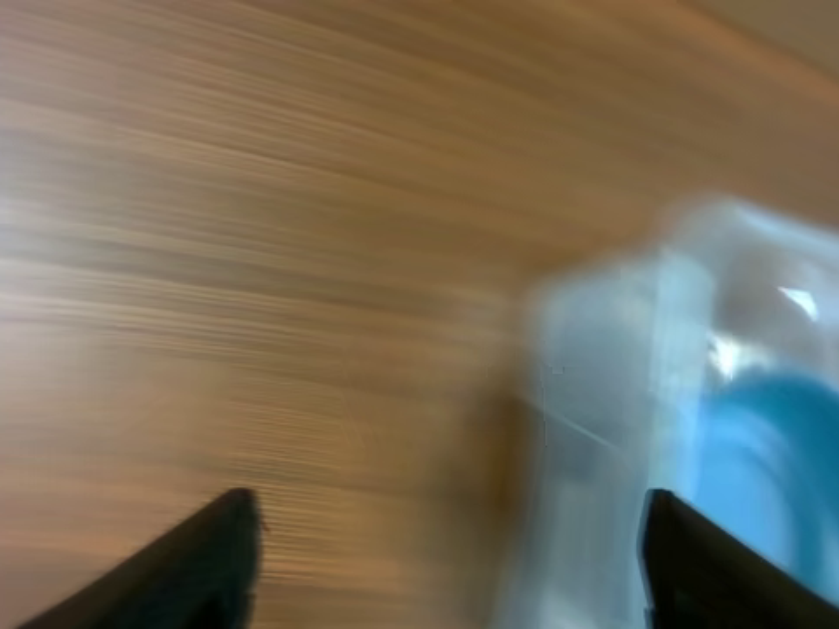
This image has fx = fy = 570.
The blue bowl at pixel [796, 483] sits 34.3 cm from the gripper's fingertips.
